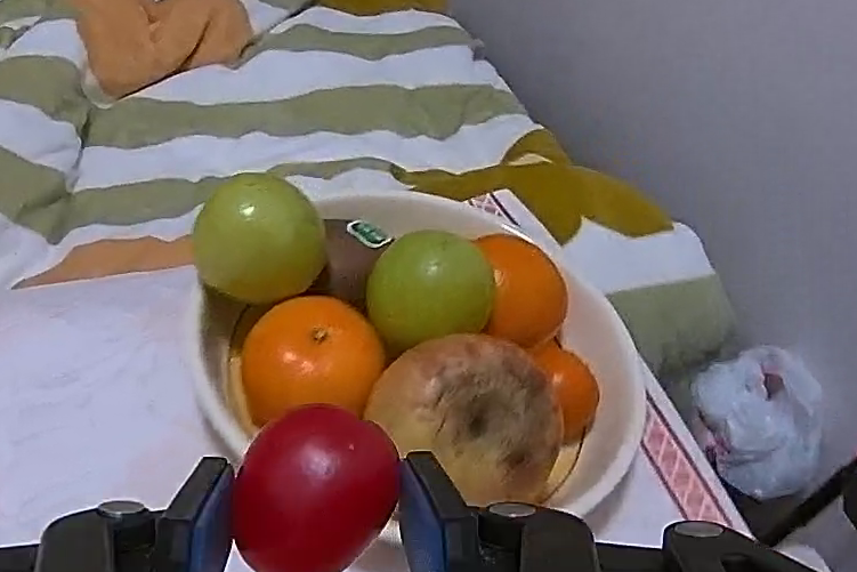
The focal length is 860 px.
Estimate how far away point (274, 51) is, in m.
0.94
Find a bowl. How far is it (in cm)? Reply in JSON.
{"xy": [591, 465], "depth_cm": 34.1}
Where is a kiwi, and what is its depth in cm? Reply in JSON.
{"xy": [356, 243], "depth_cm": 37.6}
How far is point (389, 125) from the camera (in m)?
0.87
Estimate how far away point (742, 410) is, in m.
0.78
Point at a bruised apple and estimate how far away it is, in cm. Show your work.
Pixel: (465, 397)
Edges: (399, 356), (551, 467)
Size in pixels = sqrt((551 - 399)^2 + (467 - 356)^2) = 188 px
True size: about 6.7 cm
Depth = focal length * true size / size in pixels = 860 * 6.7 / 188 = 30.6 cm
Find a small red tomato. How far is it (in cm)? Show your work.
Pixel: (318, 480)
Edges: (253, 569), (364, 421)
Size in pixels = sqrt((364 - 253)^2 + (569 - 421)^2) = 185 px
True size: about 3.3 cm
Depth = focal length * true size / size in pixels = 860 * 3.3 / 185 = 15.3 cm
